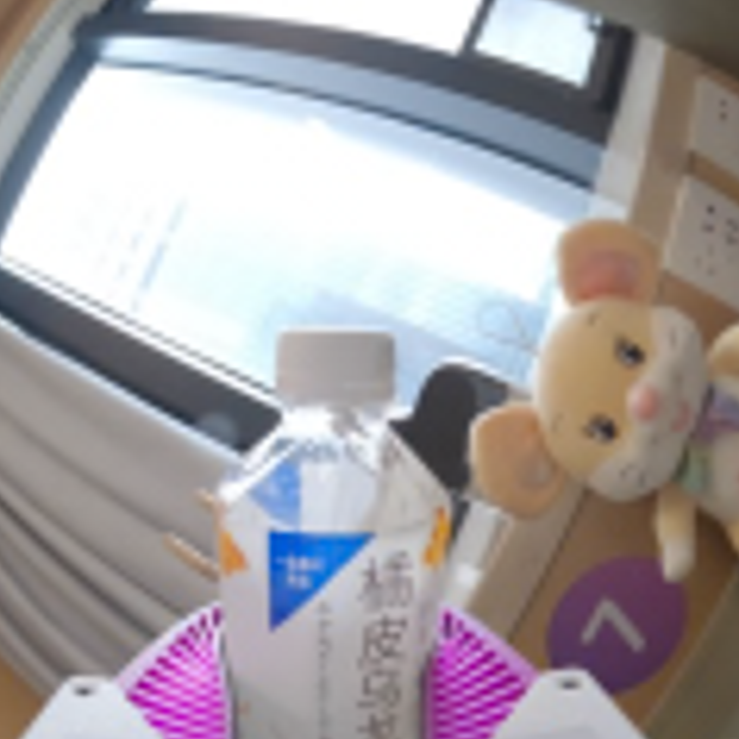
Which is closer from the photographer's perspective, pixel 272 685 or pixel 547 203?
pixel 272 685

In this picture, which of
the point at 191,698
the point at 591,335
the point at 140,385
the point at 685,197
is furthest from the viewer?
the point at 140,385

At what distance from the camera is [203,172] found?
1.186 m

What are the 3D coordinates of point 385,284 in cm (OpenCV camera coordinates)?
(3.3, -16.8, 108.1)

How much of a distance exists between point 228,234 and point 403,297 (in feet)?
1.350

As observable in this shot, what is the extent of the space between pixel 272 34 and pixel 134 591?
1.147 meters

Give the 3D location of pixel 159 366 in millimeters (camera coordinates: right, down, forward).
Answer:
(-397, -7, 991)

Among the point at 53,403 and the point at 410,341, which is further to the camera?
the point at 410,341

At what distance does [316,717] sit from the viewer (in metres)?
0.101

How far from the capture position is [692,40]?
1.180ft

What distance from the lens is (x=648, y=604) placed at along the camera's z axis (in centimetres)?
34.9

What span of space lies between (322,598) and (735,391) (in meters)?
0.289

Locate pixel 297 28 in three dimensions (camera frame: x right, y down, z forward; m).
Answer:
(-0.141, -0.762, 1.043)

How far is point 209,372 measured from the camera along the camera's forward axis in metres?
0.976

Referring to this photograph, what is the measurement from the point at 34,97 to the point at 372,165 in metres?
0.982

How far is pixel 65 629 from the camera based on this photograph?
72.2 centimetres

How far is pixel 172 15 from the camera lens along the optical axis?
1113 millimetres

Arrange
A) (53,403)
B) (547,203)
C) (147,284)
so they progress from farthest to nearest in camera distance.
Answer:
(147,284) > (547,203) > (53,403)

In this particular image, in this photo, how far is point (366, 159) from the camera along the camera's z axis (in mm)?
1132

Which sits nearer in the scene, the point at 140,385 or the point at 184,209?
the point at 140,385

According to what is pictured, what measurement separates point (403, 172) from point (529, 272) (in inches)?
13.28

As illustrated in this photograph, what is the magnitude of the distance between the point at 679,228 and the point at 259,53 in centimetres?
103.7

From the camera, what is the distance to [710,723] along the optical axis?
0.254 meters
